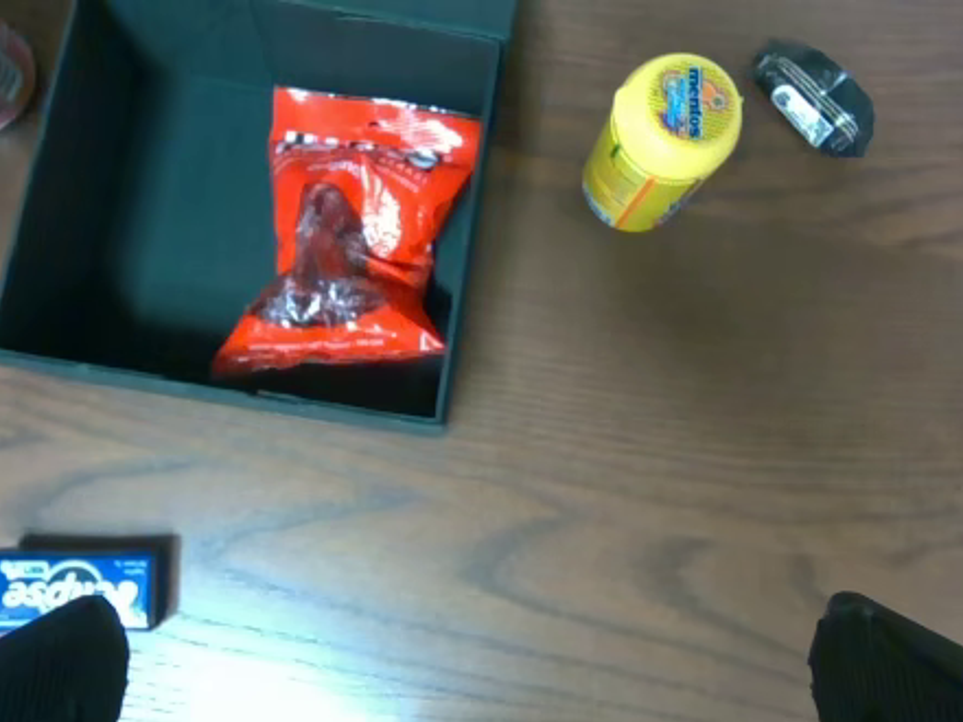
You point straight at the can @ (668,141) after moving 3 in to the right and 2 in up.
The red snack bag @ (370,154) is located 12 in from the end effector's fingertips.
